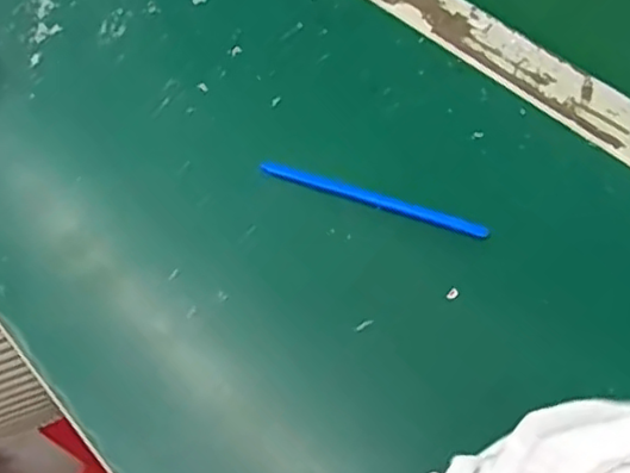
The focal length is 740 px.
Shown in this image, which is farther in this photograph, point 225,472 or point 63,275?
point 63,275

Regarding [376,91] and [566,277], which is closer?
[566,277]

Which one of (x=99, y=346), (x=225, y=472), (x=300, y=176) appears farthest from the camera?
(x=300, y=176)

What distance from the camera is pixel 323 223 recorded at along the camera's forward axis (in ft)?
1.308

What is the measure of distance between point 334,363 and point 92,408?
4.65 inches

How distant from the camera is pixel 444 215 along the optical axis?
393mm

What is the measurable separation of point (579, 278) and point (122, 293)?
23.6 centimetres

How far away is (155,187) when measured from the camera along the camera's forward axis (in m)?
0.432

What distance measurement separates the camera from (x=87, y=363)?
37.1 cm

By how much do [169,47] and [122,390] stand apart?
240 millimetres

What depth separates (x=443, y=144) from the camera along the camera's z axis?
0.421 meters

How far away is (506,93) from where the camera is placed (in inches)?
17.22

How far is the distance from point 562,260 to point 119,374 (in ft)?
0.752

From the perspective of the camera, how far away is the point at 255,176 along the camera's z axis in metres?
0.427

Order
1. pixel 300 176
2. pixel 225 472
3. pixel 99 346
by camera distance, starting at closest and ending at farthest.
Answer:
pixel 225 472, pixel 99 346, pixel 300 176

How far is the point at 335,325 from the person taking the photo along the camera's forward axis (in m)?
0.365

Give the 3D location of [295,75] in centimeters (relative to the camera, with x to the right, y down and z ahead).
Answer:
(-1.2, -10.1, 46.7)

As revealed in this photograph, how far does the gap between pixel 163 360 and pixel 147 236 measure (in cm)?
7.7

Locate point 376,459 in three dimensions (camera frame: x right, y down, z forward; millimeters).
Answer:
(28, 100, 328)

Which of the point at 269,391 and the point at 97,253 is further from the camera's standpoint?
the point at 97,253

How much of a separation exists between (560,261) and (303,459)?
16.2cm

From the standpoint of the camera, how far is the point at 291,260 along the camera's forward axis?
1.279 feet

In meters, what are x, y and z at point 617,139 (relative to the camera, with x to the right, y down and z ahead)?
(0.171, -0.055, 0.410)
